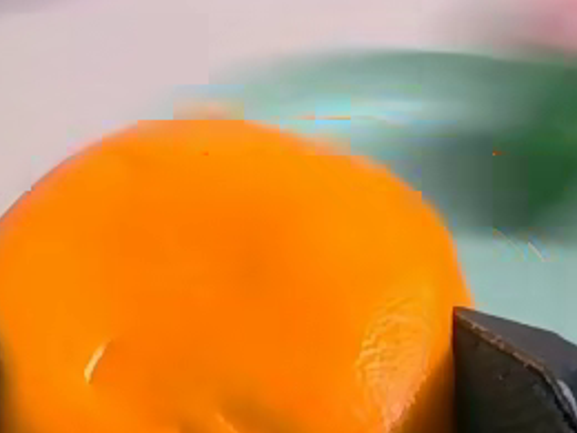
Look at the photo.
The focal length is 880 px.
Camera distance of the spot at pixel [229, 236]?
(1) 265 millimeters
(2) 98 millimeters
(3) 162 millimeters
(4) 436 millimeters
(2)
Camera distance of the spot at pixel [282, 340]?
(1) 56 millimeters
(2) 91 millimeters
(2)
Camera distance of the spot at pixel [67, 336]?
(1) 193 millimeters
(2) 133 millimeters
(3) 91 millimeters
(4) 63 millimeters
(3)
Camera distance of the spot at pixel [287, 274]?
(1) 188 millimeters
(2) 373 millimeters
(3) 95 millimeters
(3)
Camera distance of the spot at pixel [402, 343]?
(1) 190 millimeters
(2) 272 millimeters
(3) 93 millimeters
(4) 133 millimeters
(3)
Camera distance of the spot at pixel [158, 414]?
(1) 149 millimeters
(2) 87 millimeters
(2)
